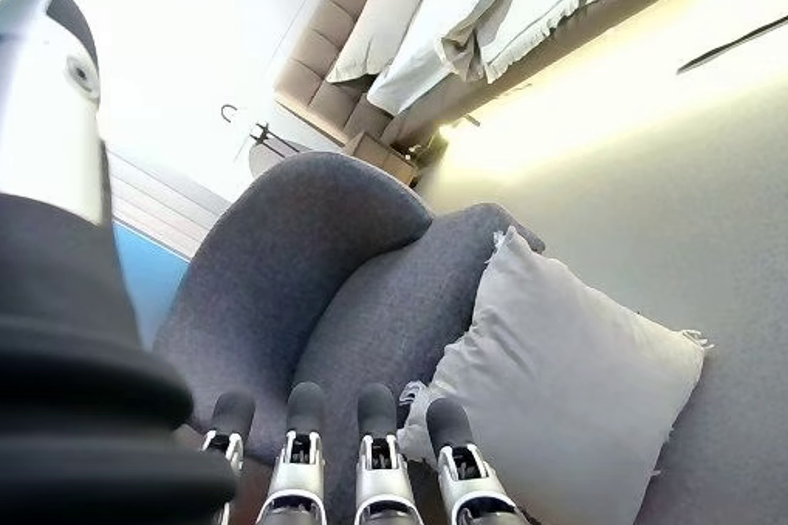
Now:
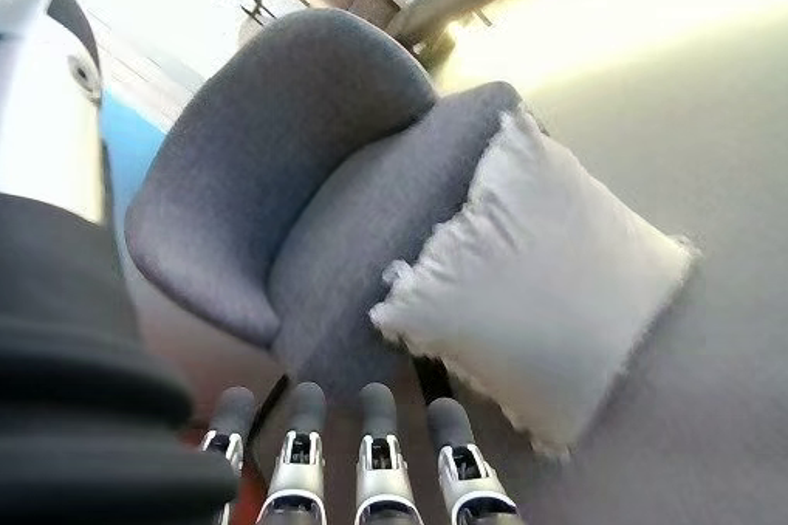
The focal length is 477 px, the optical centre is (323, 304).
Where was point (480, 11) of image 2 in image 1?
[467, 115]
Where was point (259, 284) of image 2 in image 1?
[281, 397]
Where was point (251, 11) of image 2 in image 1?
[259, 137]
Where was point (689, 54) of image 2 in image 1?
[667, 150]
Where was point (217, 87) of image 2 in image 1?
[232, 221]
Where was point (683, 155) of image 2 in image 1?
[679, 248]
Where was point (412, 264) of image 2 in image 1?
[427, 384]
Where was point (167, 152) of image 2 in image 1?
[189, 283]
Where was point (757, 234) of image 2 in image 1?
[768, 328]
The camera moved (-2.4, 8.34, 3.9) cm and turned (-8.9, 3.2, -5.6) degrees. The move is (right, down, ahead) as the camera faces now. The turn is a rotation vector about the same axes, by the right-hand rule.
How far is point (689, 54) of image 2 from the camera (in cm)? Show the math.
Match in image 1: (667, 150)
Lens distortion: too large to triangulate
Estimated depth ≈ 97.9 cm
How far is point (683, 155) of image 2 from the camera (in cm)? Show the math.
Match in image 1: (679, 248)
Lens distortion: too large to triangulate
Estimated depth ≈ 87.2 cm
